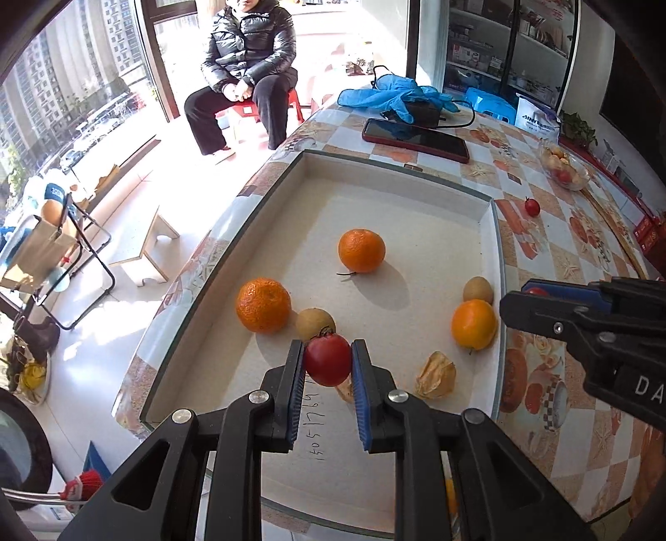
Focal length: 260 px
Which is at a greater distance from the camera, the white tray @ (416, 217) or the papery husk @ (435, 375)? white tray
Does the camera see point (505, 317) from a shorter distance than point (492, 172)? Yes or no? Yes
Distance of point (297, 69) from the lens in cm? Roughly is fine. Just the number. 110
